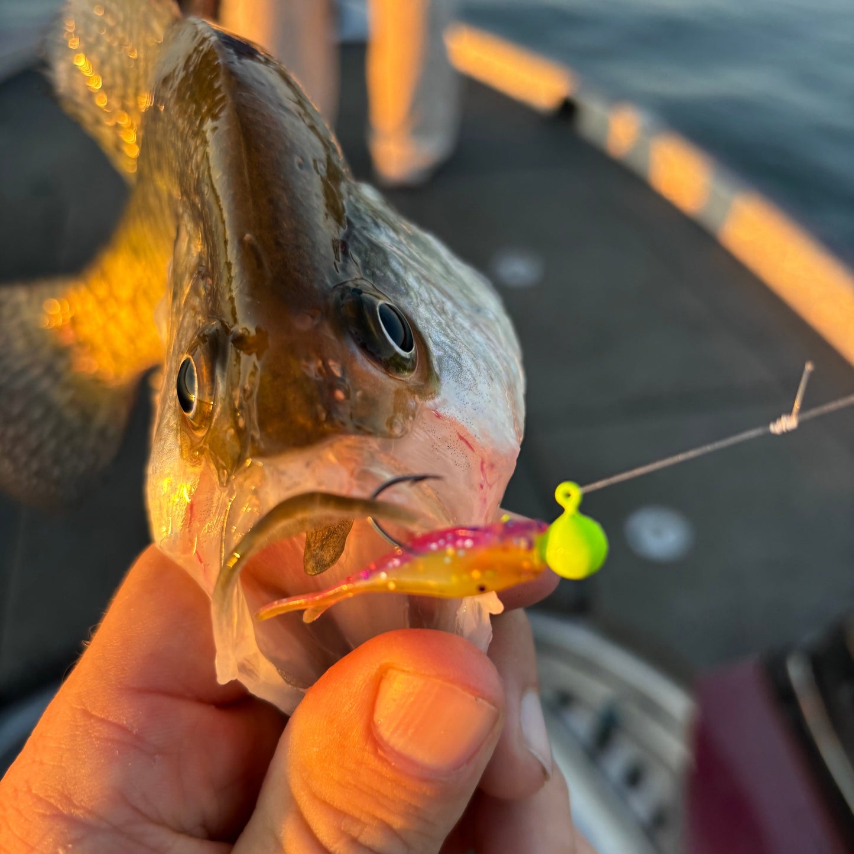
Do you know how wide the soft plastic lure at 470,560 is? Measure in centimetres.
0.8 cm wide.
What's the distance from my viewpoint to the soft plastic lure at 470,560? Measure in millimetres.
128 mm or so.
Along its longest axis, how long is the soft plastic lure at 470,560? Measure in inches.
Estimated 1.8 in.
